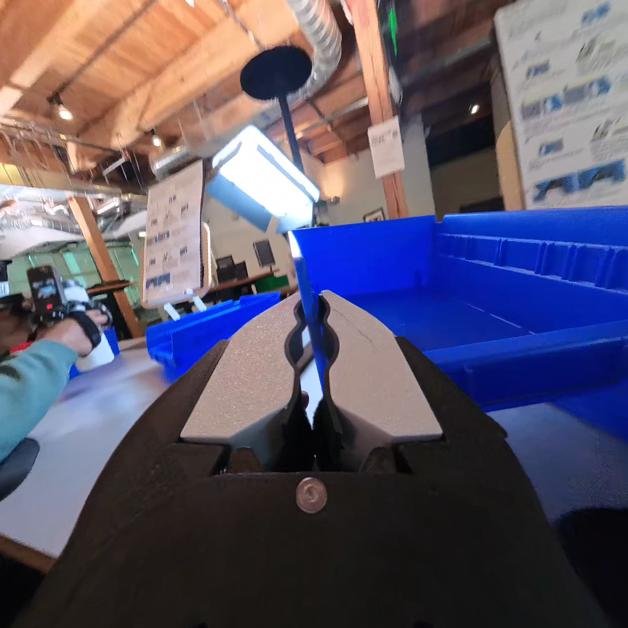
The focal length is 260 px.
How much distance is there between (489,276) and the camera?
0.268 meters

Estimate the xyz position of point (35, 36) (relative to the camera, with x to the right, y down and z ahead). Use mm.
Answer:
(-2246, -2238, 2122)

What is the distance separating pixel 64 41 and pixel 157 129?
6.657 feet

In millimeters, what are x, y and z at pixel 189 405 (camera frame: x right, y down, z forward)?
(-34, 25, 71)

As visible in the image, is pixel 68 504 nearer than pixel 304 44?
Yes

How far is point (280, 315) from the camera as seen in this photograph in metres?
0.106

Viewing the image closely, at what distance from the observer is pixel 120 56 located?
285.5 centimetres

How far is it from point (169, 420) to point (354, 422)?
0.154 ft

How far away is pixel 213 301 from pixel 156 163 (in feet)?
9.372

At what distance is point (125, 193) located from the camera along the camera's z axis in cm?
447.7

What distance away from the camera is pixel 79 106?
3.386 metres

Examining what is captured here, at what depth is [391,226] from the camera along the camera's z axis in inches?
14.39

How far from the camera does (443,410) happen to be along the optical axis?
0.226ft

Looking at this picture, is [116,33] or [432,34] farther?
[432,34]

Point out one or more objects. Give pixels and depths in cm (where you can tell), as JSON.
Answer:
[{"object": "white table", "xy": [85, 425], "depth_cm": 43.9}, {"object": "stand", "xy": [265, 176], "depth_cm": 72.9}, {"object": "white container", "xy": [98, 355]}, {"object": "big blue bin", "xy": [476, 305], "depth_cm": 28.8}]

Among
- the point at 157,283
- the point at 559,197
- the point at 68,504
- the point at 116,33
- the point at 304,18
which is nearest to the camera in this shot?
the point at 68,504

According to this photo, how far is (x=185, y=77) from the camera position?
3.046 metres

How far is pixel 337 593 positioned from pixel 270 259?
3229mm
